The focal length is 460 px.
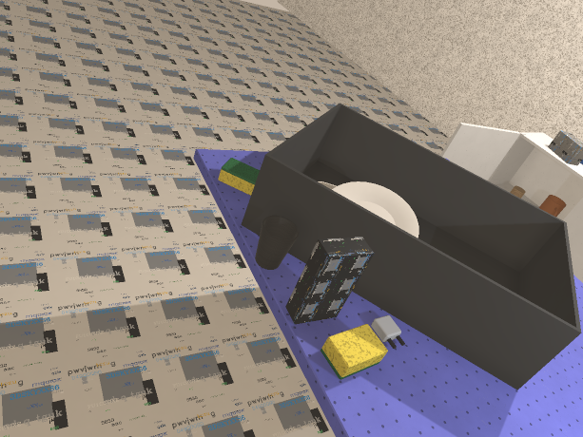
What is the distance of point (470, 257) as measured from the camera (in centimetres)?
111.3

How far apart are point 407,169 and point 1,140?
71.13 inches

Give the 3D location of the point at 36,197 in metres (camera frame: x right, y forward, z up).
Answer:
(-1.004, 1.853, 0.084)

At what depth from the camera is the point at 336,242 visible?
71.3 centimetres

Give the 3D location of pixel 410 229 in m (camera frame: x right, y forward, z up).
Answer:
(0.259, 0.999, -0.024)

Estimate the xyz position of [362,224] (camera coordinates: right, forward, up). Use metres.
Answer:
(0.126, 0.810, -0.011)

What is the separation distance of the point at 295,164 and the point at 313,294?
393 millimetres

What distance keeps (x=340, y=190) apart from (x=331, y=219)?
21.8cm

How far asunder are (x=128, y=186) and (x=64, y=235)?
41.1 cm

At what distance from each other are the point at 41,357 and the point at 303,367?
99.3cm

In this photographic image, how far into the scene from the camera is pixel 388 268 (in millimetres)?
827

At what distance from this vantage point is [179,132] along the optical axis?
257.6 centimetres

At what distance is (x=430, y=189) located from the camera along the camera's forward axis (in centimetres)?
114.2

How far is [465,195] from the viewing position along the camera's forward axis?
43.70 inches

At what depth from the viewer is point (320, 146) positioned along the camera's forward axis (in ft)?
3.891

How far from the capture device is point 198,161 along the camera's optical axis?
3.559 ft

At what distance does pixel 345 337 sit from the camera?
0.739 metres

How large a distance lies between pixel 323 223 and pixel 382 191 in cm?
27.1
